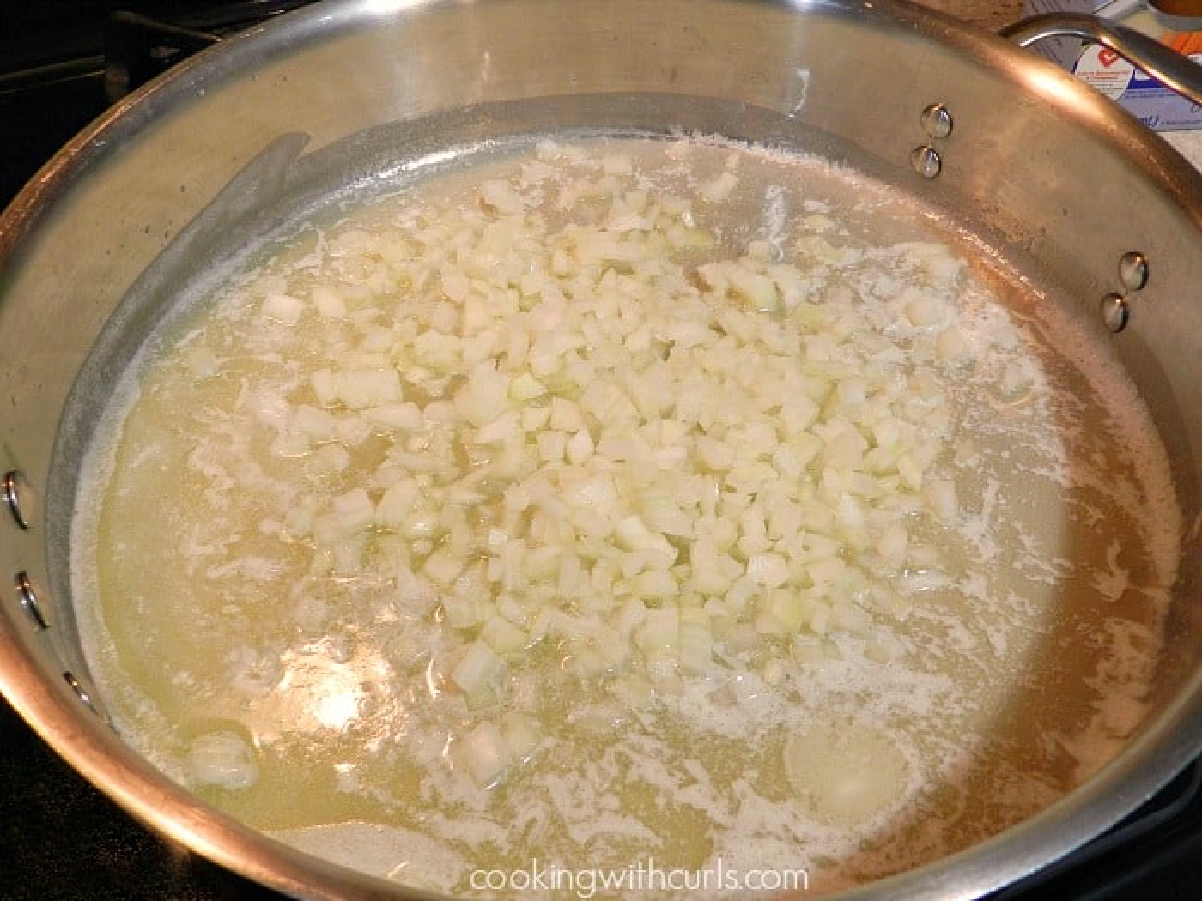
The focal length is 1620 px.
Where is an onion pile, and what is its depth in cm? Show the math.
Location: (615, 431)
Opposite edges: (196, 362), (945, 438)
Apparent size = sqrt((945 - 196)**2 + (438 - 362)**2) = 753 px
True size ~ 19.8 cm
Depth = focal length * true size / apparent size = 1620 * 19.8 / 753 = 42.6 cm
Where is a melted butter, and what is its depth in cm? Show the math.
Location: (668, 752)
Opposite edges: (84, 589), (1166, 598)
Apparent size = sqrt((1166 - 84)**2 + (598 - 589)**2) = 1082 px
True size ~ 26.2 cm
Depth = focal length * true size / apparent size = 1620 * 26.2 / 1082 = 39.2 cm
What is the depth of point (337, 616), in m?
0.396
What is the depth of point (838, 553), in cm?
40.5
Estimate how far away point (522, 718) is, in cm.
37.5
